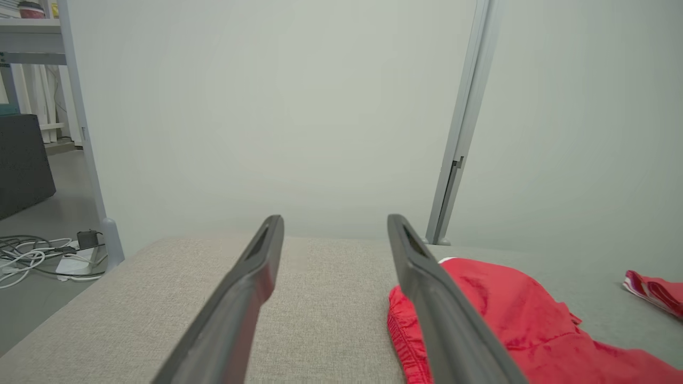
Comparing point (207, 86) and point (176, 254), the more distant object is point (207, 86).
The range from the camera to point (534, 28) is 23.8 inches.
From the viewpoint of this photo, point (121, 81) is 23.8 inches away.
